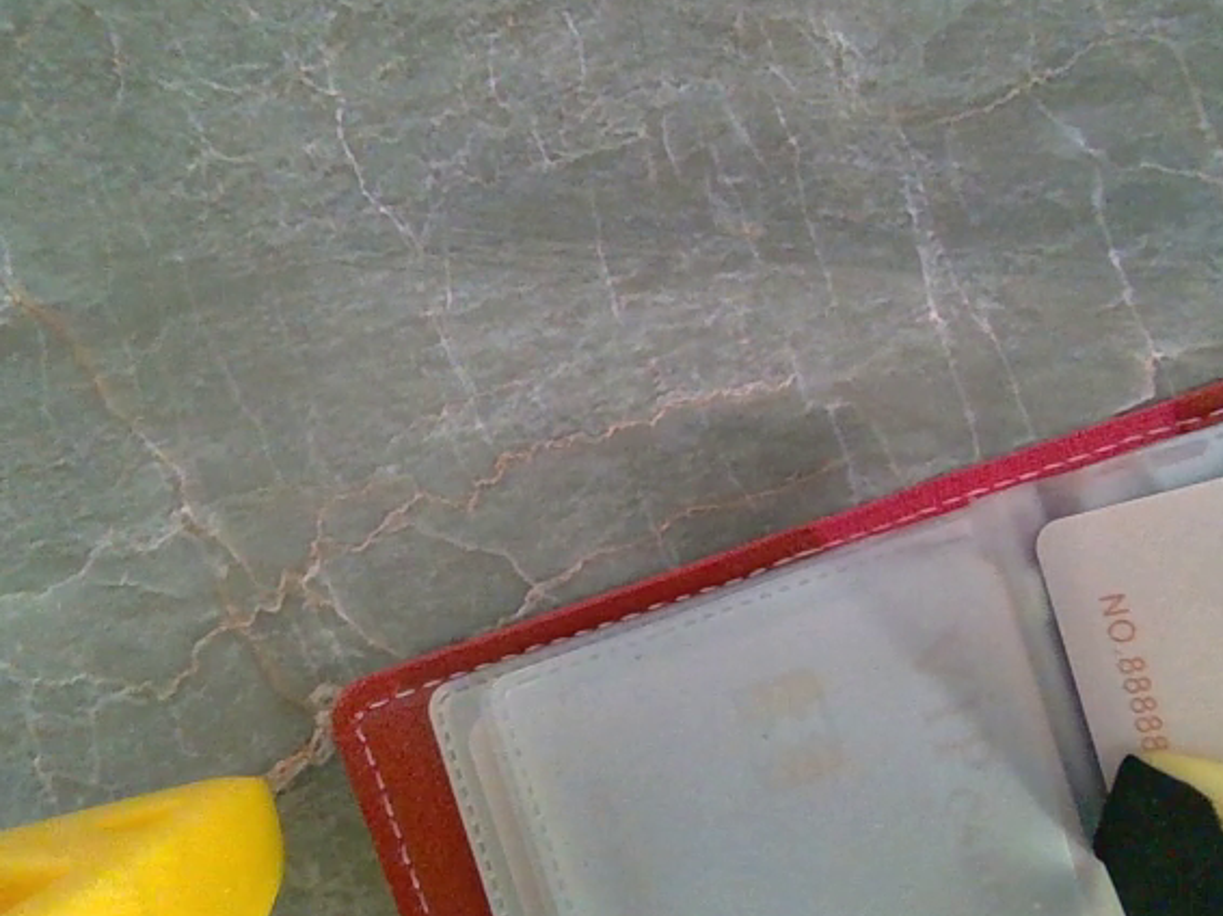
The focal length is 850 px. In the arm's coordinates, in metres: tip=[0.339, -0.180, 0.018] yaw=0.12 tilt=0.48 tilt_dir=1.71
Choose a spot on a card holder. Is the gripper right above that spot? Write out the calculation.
Card holder: at (588, 800)
Going straight down, the gripper lands at: (691, 796)
Error right in the picture ≈ -0.012 m
Error up in the picture ≈ -0.001 m
Picture right, in the arm's axes = (cos(yaw), sin(yaw)) = (cos(0.12), sin(0.12)) = (0.993, 0.120)
Picture up, in the arm's axes = (-sin(yaw), cos(yaw)) = (-0.120, 0.993)
Move = error right · picture right + error up · picture up = -0.012 · (0.993, 0.120) + (-0.001) · (-0.120, 0.993) = (-0.012, -0.002) m
New position = tip + move = (0.339, -0.180) + (-0.012, -0.002) = (0.327, -0.182) m
Length of the move = √((-0.012)² + (-0.002)²) = 0.012 m
Lined up (within 0.02 m)? 0.012 < 0.02, so yes
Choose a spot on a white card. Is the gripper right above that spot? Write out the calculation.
White card: at (1217, 601)
Going straight down, the gripper lands at: (691, 796)
Error right in the picture ≈ 0.055 m
Error up in the picture ≈ 0.021 m
Picture right, in the arm's axes = (cos(yaw), sin(yaw)) = (cos(0.12), sin(0.12)) = (0.993, 0.120)
Picture up, in the arm's axes = (-sin(yaw), cos(yaw)) = (-0.120, 0.993)
Move = error right · picture right + error up · picture up = 0.055 · (0.993, 0.120) + 0.021 · (-0.120, 0.993) = (0.052, 0.027) m
New position = tip + move = (0.339, -0.180) + (0.052, 0.027) = (0.391, -0.153) m
Length of the move = √(0.052² + 0.027²) = 0.059 m
Lined up (within 0.02 m)? 0.059 ≥ 0.02, so no
